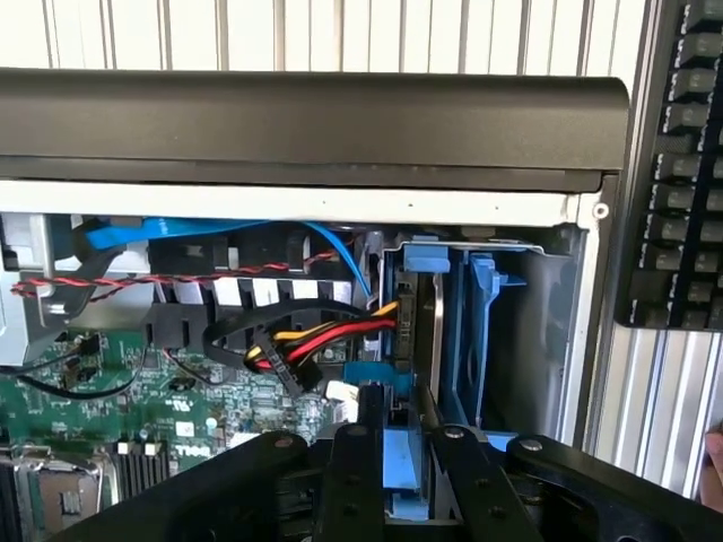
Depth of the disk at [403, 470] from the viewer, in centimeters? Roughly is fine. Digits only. 18
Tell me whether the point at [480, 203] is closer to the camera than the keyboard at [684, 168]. Yes.
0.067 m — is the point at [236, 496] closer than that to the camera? No.
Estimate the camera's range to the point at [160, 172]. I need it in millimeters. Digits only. 148
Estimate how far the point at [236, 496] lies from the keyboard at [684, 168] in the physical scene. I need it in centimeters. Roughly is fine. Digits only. 30
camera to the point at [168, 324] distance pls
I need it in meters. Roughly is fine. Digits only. 0.24
